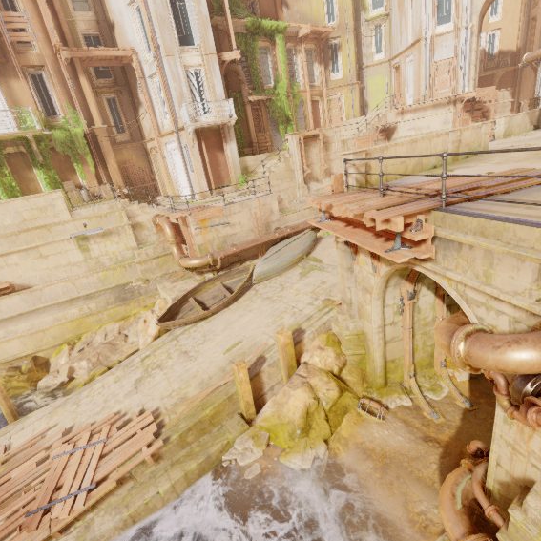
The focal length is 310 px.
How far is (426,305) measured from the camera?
9493 mm

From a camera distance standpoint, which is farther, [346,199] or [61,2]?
[61,2]

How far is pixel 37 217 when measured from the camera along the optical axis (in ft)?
51.3

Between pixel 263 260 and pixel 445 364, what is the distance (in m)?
8.84

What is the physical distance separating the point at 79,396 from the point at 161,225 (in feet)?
29.8

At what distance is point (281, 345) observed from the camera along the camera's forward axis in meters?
10.1

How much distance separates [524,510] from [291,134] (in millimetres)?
21192

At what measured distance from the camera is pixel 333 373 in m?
10.2

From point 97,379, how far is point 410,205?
13.7 m

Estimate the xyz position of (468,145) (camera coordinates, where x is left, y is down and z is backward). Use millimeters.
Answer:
(-7875, -4941, -12429)

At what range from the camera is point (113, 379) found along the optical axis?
1253cm

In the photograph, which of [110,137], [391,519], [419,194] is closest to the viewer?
[419,194]

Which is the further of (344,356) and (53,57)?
(53,57)

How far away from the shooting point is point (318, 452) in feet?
28.2

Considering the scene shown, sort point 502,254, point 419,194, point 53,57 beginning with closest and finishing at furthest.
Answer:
1. point 502,254
2. point 419,194
3. point 53,57

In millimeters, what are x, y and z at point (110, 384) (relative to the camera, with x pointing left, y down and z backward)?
(6558, 4696, -12226)

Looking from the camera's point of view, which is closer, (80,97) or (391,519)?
(391,519)

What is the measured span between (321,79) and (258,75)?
7.36 m

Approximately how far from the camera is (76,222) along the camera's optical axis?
53.4ft

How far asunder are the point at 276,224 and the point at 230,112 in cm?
848

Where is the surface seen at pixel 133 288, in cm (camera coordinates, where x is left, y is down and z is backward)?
(763, 103, -1680)

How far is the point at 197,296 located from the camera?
15224 mm

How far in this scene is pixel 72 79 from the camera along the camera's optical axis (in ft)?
64.2
